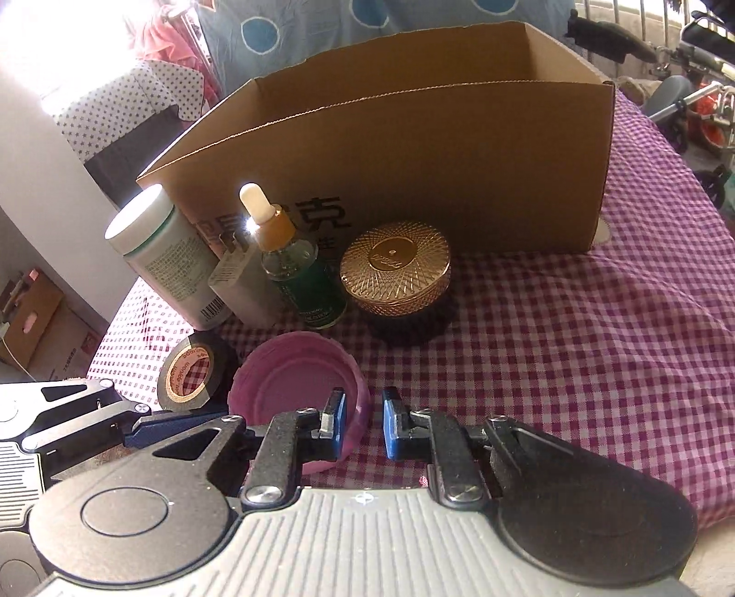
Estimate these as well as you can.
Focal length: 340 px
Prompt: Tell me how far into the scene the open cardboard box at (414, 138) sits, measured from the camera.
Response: 146 millimetres

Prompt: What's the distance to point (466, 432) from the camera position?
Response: 90 millimetres

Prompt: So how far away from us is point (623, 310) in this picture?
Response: 149 millimetres

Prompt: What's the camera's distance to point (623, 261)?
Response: 166 millimetres

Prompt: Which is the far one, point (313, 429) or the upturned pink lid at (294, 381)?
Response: the upturned pink lid at (294, 381)

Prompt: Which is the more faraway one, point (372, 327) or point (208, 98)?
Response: point (208, 98)

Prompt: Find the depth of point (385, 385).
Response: 169 millimetres

